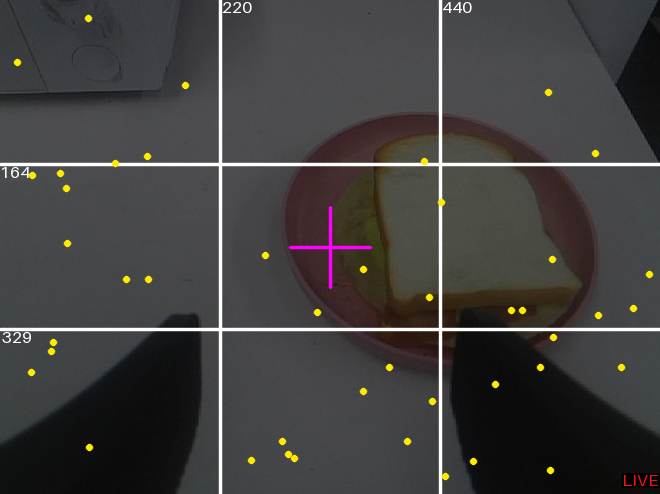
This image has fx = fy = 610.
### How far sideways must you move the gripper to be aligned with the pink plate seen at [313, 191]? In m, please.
0.003 m to the left.

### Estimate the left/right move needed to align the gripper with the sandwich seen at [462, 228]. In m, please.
0.088 m to the right.

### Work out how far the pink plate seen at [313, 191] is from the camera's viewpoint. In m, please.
Approx. 0.443 m.

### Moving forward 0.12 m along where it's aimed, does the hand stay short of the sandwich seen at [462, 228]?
Yes.

